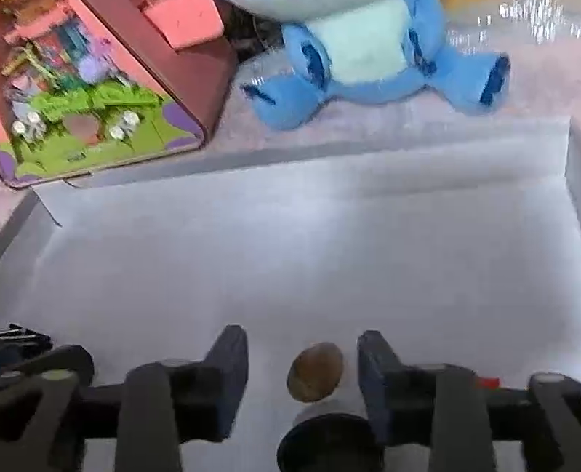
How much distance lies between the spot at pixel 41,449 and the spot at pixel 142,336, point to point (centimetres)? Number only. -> 17.0
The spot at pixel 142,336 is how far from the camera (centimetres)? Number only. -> 23.1
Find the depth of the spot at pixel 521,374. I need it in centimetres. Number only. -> 17.2
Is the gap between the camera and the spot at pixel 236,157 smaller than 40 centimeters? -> yes
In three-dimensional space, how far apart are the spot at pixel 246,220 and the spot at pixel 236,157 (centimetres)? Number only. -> 3.1
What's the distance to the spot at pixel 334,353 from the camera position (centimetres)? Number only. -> 18.8
